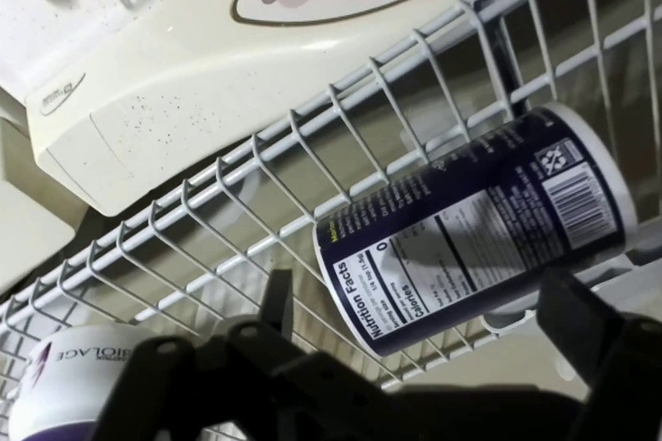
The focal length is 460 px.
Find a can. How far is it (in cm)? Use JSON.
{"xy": [438, 248], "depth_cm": 21.1}
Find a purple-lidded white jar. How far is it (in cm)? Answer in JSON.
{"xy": [78, 358], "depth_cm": 27.9}
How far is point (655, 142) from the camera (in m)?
0.288
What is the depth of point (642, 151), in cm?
29.2
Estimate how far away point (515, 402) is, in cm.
9.2
